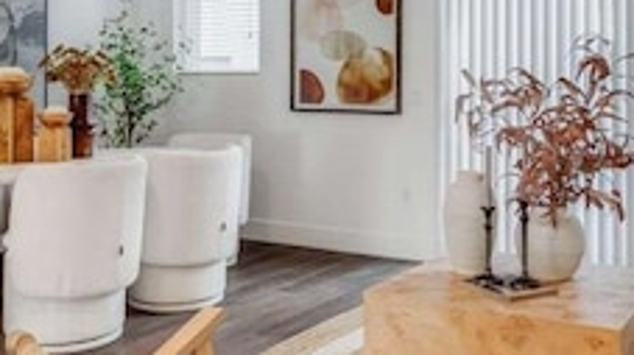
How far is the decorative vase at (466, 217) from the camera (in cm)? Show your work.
Edge pixels: (466, 170), (466, 277)
Physical span ~ 39.0 cm
Span in the image = 277 - 170 = 107 px
Focal length ~ 830 px
Distance from the camera = focal length * physical span / span in the image = 830 * 39.0 / 107 = 302.5 cm
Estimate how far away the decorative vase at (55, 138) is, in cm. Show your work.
Edge pixels: (52, 107), (52, 162)
Physical span ~ 26.6 cm
Span in the image = 162 - 107 = 55 px
Distance from the camera = focal length * physical span / span in the image = 830 * 26.6 / 55 = 401.4 cm
